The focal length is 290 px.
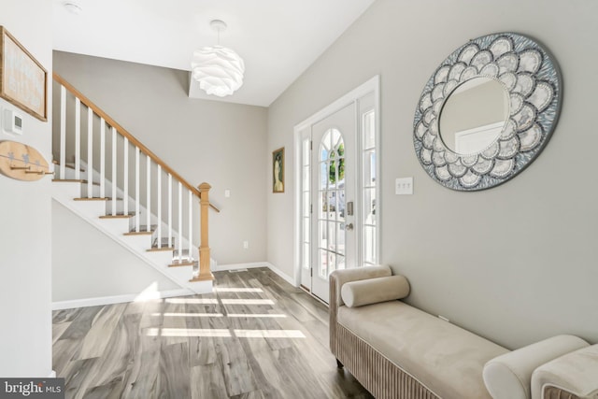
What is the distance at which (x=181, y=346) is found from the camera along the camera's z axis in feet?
7.27

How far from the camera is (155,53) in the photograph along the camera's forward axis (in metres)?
3.21

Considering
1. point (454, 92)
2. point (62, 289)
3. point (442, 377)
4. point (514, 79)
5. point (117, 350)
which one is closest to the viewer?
point (442, 377)

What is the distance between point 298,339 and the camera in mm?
2316

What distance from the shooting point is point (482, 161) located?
1.48 metres

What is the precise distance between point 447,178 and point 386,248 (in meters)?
0.73

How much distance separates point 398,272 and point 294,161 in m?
2.17

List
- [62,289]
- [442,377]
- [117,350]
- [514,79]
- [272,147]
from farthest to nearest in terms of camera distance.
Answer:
[272,147] → [62,289] → [117,350] → [514,79] → [442,377]

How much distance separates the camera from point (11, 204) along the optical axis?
1318 mm

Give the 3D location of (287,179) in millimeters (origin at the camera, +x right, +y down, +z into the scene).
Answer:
(-165, -278, 4039)

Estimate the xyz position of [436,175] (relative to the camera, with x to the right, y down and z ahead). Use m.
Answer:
(0.84, -0.15, 1.74)

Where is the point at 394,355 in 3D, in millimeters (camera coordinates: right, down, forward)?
(455, 741, 1356)

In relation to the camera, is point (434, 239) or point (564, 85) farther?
point (434, 239)

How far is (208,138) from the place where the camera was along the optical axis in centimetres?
457

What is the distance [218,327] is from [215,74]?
7.13 feet

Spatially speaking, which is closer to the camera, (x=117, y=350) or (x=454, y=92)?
(x=454, y=92)

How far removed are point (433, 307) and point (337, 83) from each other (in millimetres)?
2141

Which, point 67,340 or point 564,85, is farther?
point 67,340

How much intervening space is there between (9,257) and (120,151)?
3231 millimetres

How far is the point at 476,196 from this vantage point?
1534mm

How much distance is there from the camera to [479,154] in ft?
4.90

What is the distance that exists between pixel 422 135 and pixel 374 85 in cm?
70

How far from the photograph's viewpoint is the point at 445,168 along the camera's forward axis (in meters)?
1.68
